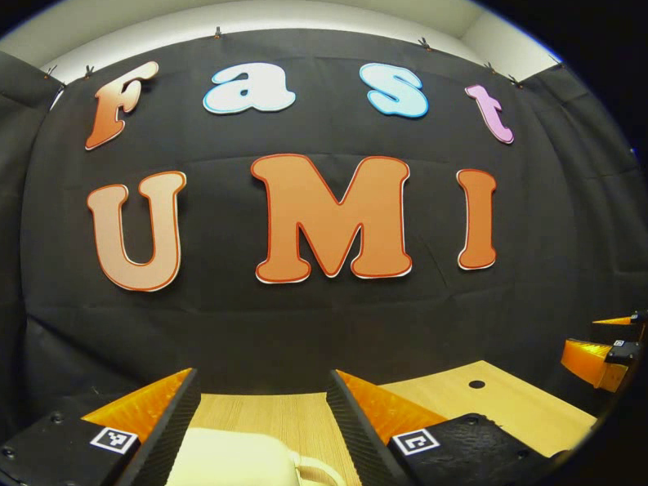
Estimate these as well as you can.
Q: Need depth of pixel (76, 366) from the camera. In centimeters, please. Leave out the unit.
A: 45.8
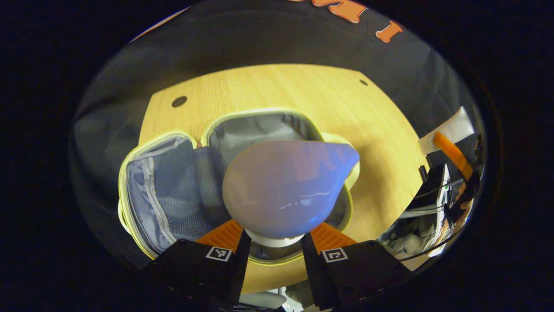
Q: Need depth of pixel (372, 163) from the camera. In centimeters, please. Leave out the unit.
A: 18.2
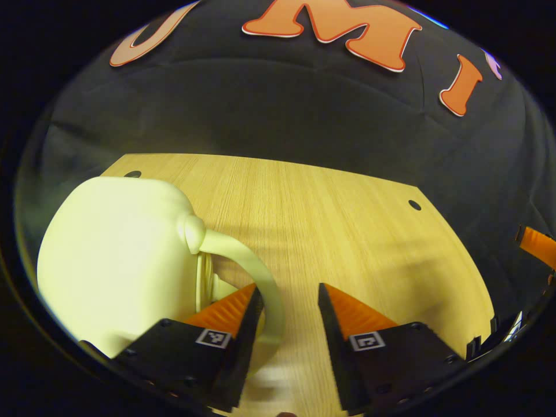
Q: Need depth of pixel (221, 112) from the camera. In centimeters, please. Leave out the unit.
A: 37.8
